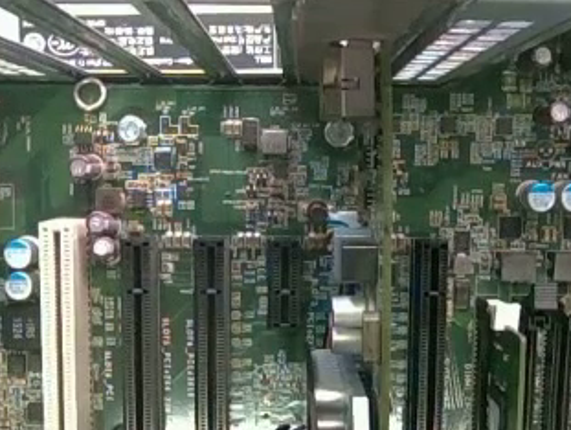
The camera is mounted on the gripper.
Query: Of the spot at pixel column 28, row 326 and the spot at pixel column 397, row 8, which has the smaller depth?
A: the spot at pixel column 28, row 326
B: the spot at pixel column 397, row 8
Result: B
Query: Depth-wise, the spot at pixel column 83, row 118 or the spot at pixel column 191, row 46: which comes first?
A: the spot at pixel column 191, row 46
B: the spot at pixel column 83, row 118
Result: A
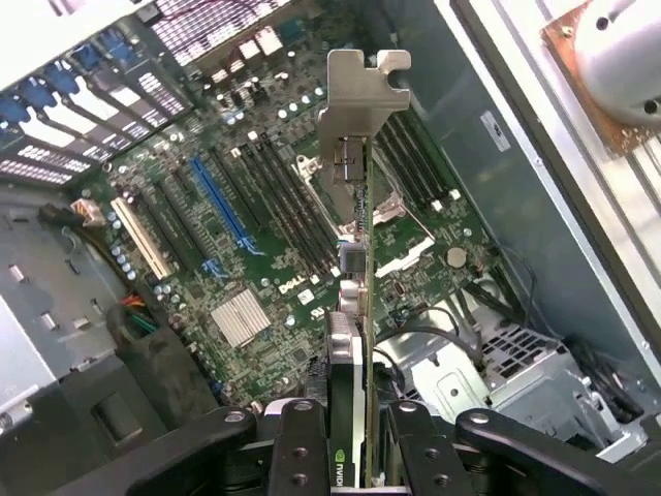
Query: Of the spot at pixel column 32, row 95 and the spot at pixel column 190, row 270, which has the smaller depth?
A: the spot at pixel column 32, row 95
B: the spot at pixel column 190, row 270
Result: A
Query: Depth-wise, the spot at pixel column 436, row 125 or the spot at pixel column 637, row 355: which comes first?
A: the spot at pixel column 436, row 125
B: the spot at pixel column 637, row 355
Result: B
